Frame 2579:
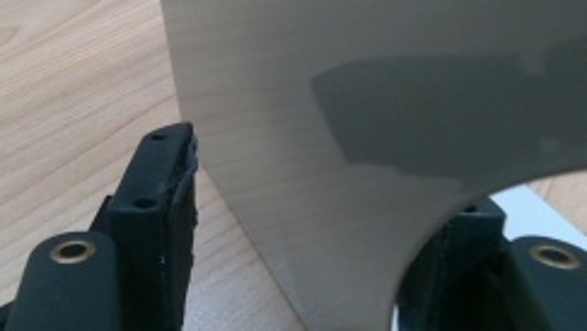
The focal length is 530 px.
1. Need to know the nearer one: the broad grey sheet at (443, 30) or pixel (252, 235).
broad grey sheet at (443, 30)
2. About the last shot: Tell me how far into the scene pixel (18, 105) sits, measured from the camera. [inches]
7.7
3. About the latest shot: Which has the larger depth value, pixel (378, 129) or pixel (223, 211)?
pixel (223, 211)
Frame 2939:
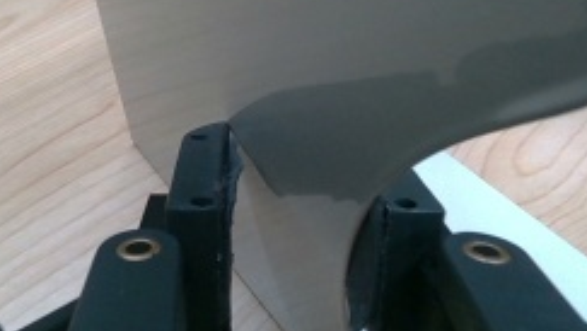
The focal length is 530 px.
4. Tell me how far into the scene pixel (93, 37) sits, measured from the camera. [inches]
9.2
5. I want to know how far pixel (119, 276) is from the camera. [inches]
2.5
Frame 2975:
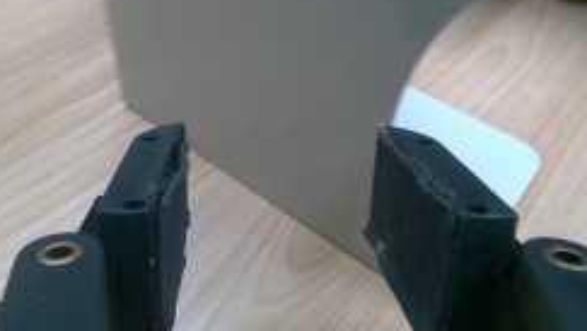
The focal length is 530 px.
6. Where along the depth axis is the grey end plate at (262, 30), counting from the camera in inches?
5.4
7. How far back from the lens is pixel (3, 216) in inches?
6.4
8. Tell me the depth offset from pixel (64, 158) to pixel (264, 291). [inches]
-1.0
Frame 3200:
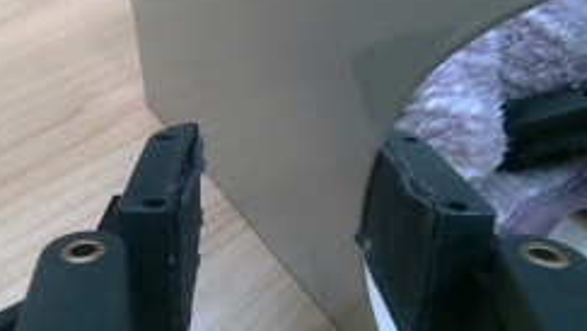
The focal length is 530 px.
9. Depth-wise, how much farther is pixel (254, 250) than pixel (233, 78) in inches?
1.3
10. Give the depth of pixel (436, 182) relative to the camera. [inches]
3.2
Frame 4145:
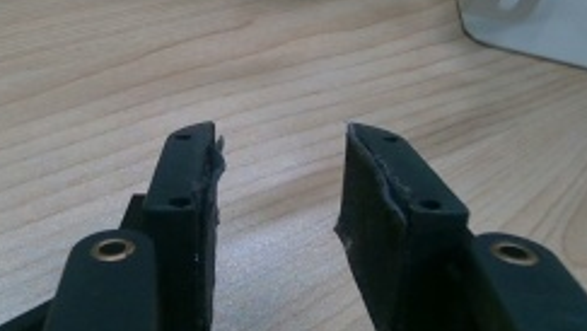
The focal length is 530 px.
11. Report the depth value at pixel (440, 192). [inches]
3.1
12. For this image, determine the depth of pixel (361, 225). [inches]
3.7
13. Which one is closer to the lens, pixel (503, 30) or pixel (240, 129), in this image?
pixel (240, 129)
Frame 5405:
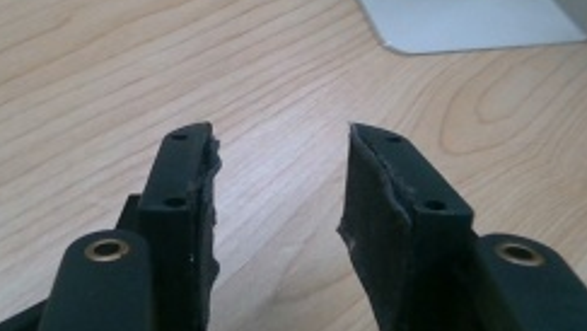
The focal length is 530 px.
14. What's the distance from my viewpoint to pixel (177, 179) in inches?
3.2
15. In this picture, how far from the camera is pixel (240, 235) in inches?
5.6
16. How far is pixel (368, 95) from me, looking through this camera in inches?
7.2
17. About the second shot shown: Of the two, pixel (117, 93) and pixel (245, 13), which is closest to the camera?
pixel (245, 13)
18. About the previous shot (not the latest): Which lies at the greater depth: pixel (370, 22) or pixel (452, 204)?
pixel (370, 22)
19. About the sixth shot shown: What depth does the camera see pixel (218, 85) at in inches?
6.9
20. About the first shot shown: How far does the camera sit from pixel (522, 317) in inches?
2.8
